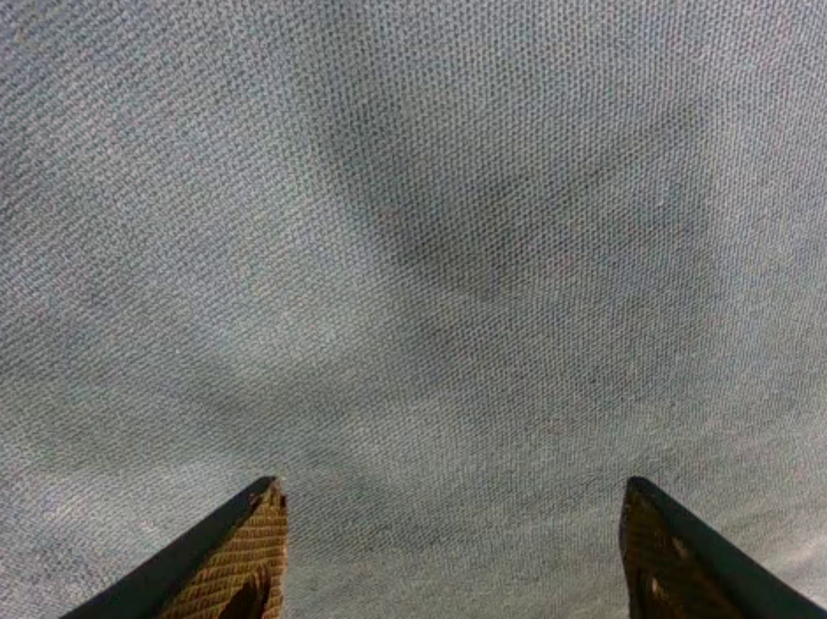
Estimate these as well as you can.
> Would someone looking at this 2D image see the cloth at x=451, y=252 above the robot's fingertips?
Yes.
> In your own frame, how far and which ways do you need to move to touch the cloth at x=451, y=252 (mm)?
0 mm to the left / 34 mm up / 28 mm forward.
